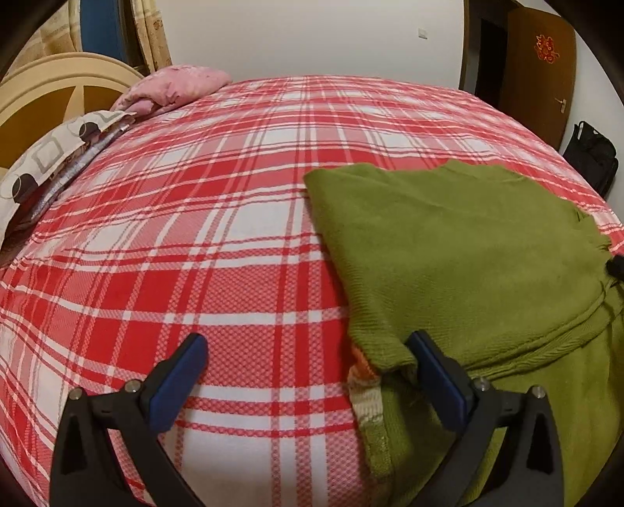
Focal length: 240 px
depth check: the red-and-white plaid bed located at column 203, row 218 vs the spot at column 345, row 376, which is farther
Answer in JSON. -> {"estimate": "red-and-white plaid bed located at column 203, row 218"}
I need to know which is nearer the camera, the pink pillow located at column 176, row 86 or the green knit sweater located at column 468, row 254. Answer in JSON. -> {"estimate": "green knit sweater"}
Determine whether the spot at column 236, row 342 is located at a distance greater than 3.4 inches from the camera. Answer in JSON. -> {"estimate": true}
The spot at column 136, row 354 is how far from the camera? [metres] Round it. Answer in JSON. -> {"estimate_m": 0.11}
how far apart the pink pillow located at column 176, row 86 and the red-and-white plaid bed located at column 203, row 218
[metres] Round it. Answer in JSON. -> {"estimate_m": 0.84}
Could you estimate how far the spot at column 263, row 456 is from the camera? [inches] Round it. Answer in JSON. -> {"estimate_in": 3}
